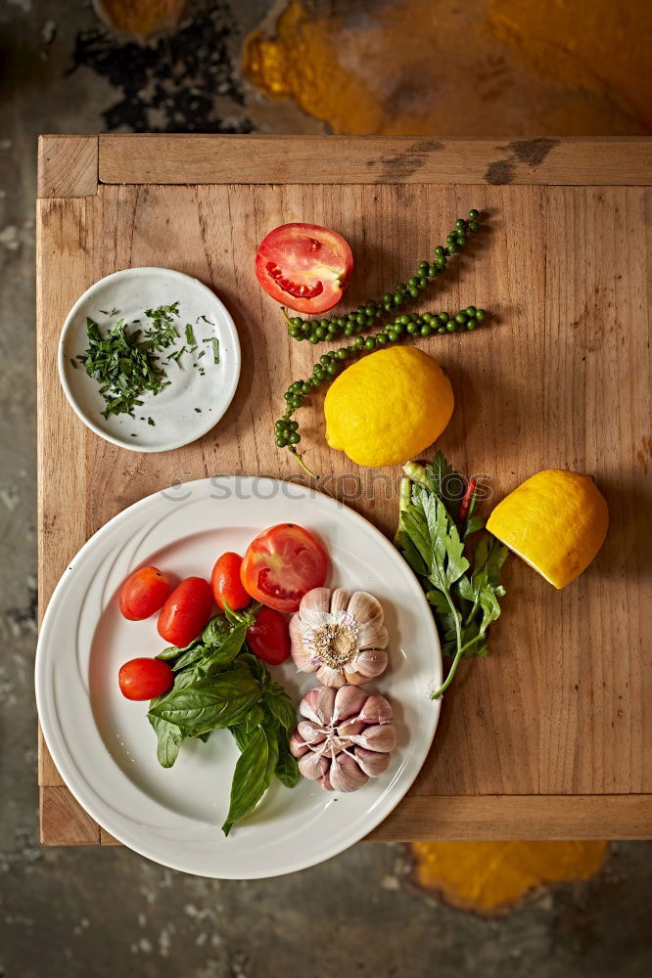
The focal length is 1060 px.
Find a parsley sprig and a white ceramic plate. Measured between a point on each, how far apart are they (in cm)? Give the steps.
Parsley sprig: pixel (448, 559), depth ≈ 64.4 cm
White ceramic plate: pixel (204, 770), depth ≈ 65.6 cm
Difference across the image ≈ 20.0 cm
Depth difference = 65.6 − 64.4 = 1.2 cm
Distance = √(difference across the image² + depth difference²) = √(20.0² + 1.2²) = 20.0 cm
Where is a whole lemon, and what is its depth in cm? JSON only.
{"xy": [388, 407], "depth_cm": 60.2}
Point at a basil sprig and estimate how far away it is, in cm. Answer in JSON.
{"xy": [228, 706], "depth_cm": 61.4}
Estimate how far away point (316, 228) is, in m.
0.642
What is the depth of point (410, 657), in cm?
65.2
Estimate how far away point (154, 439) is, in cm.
65.5
